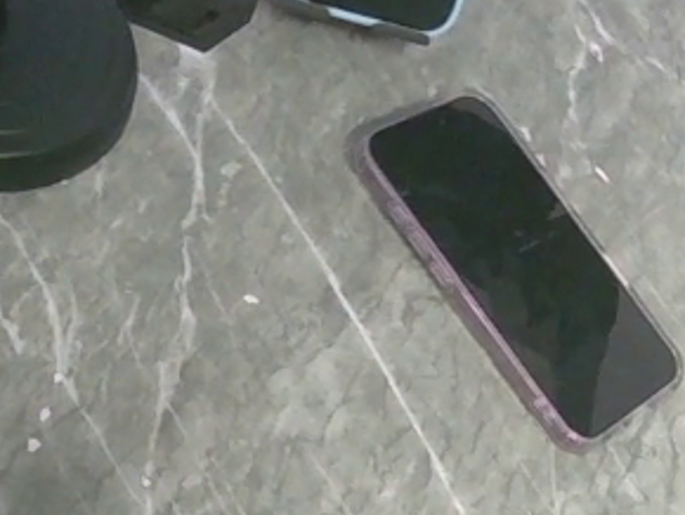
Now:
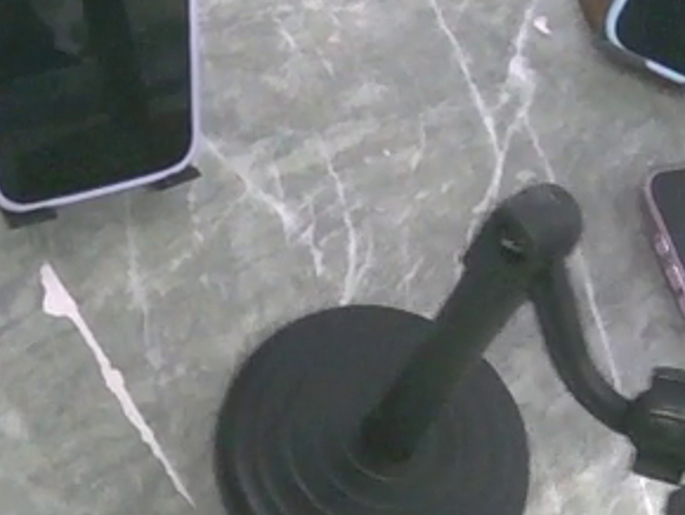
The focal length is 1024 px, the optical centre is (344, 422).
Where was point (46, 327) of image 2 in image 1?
out of view
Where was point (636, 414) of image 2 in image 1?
moved
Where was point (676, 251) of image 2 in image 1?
[413, 214]
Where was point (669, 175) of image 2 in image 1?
[386, 132]
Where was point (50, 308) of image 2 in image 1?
out of view
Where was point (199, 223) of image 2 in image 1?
out of view
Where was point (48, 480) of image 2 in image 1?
out of view
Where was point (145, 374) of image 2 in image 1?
out of view
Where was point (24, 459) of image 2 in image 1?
out of view
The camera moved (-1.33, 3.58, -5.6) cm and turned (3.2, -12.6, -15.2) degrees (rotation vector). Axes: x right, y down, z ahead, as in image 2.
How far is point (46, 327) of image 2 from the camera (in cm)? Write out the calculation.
Match in image 1: out of view, so can't triangulate
Depth ≈ 35.2 cm
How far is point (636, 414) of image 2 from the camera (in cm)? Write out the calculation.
Match in image 1: it moved, so can't triangulate
Depth ≈ 22.8 cm
